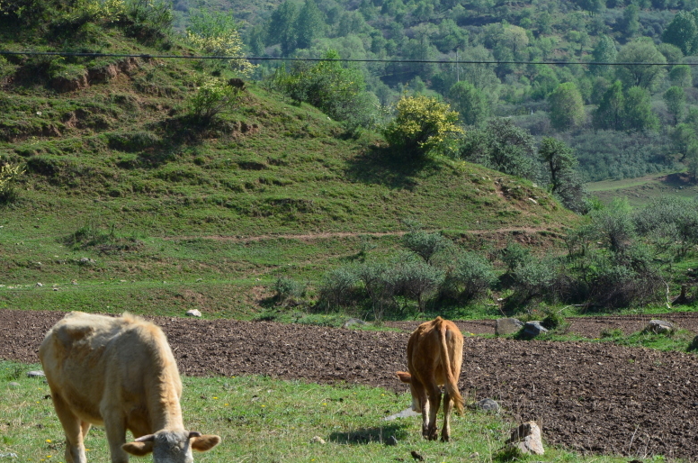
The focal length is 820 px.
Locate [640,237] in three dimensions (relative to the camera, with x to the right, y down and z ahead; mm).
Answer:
(16579, 328, 45886)

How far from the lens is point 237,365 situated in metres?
18.3

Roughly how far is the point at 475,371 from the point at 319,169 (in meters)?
37.4

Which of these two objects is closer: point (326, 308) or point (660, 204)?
point (326, 308)

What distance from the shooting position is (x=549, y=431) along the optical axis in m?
12.2

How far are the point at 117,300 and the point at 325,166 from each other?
2248 cm

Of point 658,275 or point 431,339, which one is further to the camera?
point 658,275

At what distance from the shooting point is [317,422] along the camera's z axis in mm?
13131

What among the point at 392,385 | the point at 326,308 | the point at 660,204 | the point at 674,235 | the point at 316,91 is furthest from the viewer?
the point at 316,91

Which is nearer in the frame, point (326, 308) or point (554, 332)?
point (554, 332)

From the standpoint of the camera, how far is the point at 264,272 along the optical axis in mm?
41316

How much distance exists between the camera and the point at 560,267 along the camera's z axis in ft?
118

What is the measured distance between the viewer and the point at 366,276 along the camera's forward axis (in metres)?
34.8

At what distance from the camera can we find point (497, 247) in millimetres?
47508

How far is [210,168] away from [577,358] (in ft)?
120

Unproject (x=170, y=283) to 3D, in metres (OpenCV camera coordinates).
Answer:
(-8.20, 2.38, 37.70)

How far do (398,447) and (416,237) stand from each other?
29833 millimetres

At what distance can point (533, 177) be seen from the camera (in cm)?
6428

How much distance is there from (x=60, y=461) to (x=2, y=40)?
49197 mm

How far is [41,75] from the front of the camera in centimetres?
5290

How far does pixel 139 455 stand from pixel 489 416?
7.17 m

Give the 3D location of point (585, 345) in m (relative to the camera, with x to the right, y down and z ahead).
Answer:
(5.98, 2.88, 20.41)

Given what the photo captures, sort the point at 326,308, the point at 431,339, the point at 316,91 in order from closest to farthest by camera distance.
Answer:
the point at 431,339 < the point at 326,308 < the point at 316,91
